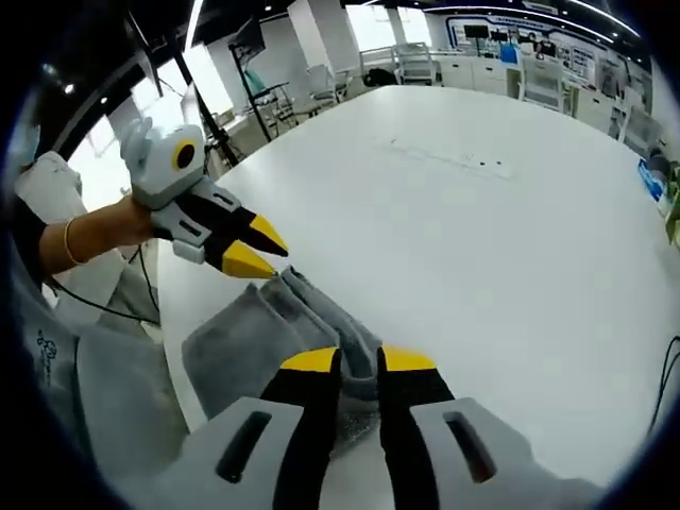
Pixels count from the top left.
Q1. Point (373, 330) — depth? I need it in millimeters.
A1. 205

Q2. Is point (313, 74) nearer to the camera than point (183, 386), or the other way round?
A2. point (183, 386)

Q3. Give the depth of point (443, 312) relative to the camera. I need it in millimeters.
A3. 196

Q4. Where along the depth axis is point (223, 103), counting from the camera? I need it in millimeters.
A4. 3269

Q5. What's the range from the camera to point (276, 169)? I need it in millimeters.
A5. 518

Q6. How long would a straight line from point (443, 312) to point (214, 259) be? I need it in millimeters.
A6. 216

